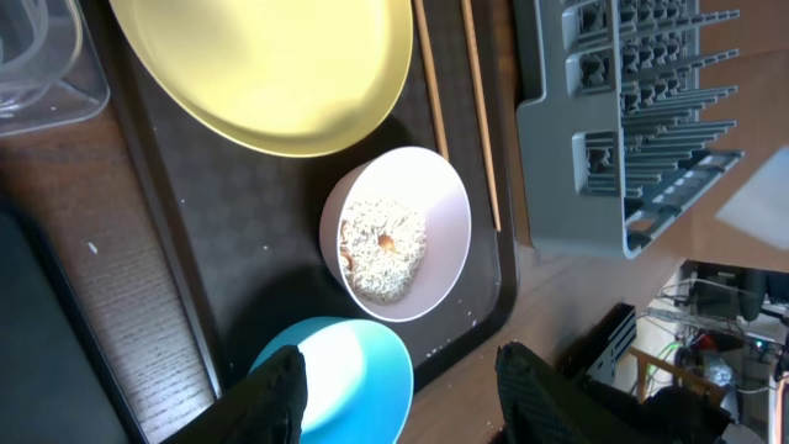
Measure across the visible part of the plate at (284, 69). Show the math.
Real span ≈ 15.9 cm
Edges: (155, 78), (404, 78)
Span in pixels = 404 − 155 = 249 px
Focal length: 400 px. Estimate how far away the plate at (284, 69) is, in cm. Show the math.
Distance = focal length × real span / span in pixels = 400 × 15.9 / 249 = 25.5 cm
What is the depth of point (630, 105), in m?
0.548
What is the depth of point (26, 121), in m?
0.180
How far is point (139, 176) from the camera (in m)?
0.210
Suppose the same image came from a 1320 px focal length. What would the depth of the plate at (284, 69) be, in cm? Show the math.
Distance = focal length × real span / span in pixels = 1320 × 15.9 / 249 = 84.3 cm
